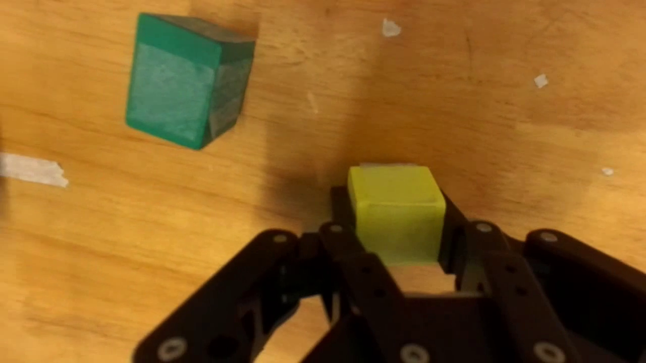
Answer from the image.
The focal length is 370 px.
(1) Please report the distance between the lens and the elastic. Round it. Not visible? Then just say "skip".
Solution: skip
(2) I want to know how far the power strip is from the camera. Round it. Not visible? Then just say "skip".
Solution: skip
